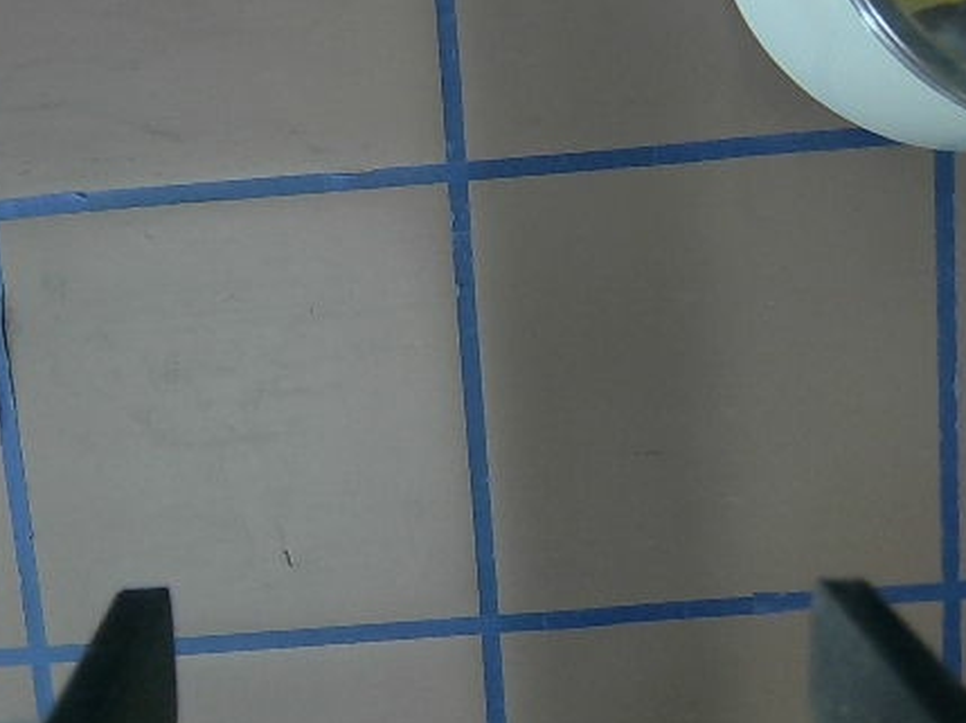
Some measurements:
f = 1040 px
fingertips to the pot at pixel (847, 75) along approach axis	27.6 cm.
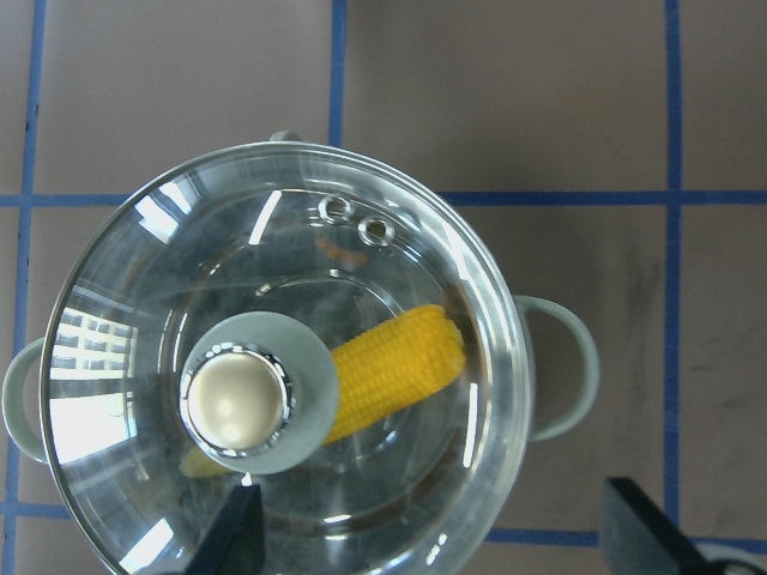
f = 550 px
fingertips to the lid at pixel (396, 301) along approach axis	20.5 cm.
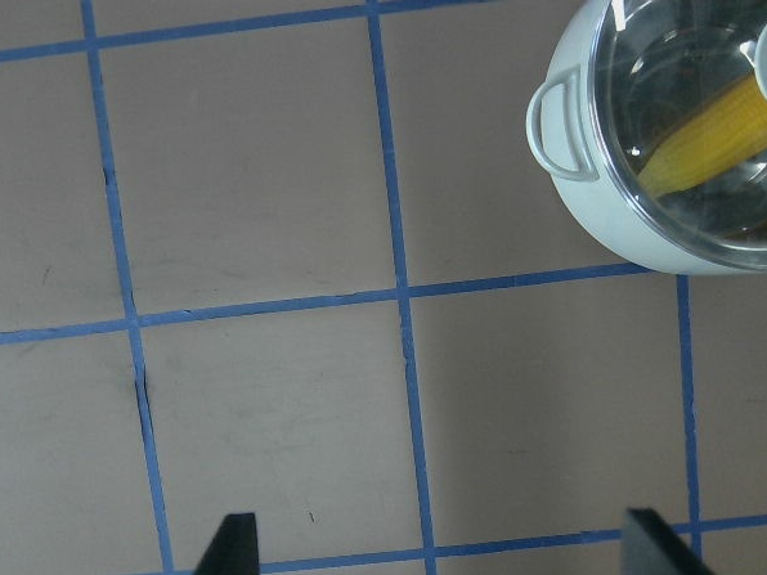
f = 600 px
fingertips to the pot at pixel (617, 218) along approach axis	25.5 cm.
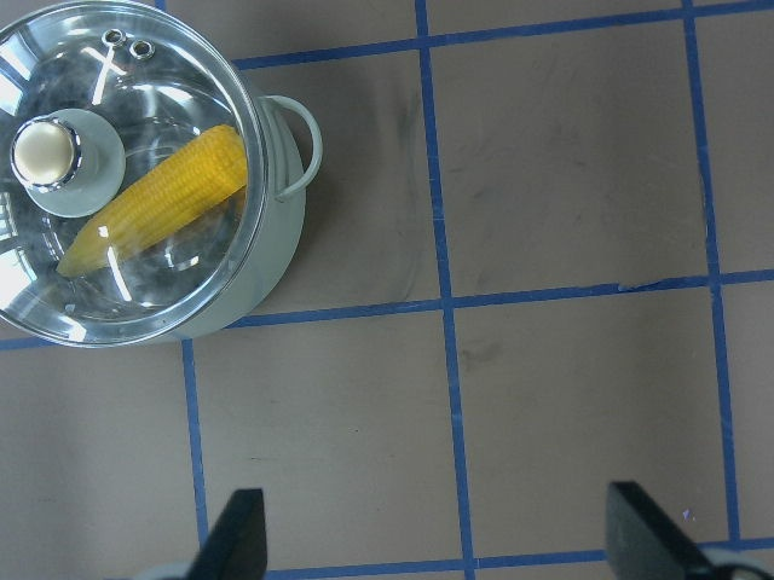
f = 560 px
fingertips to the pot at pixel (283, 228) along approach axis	29.4 cm.
